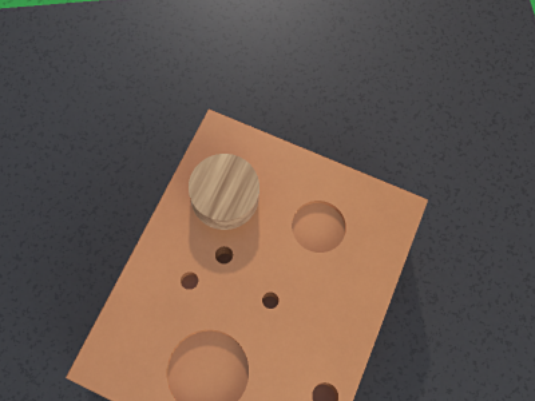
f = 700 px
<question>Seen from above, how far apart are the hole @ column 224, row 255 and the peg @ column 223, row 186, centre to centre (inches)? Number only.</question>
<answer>1.2</answer>
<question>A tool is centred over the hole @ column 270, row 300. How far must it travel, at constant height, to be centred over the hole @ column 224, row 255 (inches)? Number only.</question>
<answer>1.3</answer>
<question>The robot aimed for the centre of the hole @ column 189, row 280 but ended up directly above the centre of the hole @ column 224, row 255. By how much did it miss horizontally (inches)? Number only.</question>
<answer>0.8</answer>
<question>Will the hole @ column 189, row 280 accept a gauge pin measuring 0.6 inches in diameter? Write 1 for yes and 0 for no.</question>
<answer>0</answer>
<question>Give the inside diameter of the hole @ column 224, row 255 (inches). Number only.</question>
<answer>0.4</answer>
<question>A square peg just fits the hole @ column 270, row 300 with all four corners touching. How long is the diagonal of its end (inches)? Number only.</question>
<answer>0.3</answer>
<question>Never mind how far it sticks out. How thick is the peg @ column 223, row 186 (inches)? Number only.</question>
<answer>1.4</answer>
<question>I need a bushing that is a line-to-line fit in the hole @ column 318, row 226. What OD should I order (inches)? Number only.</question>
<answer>1.1</answer>
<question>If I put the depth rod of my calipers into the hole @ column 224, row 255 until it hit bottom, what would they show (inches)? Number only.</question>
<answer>0.6</answer>
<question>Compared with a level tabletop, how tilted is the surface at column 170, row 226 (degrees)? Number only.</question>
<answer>0</answer>
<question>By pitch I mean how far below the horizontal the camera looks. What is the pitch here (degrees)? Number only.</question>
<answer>71</answer>
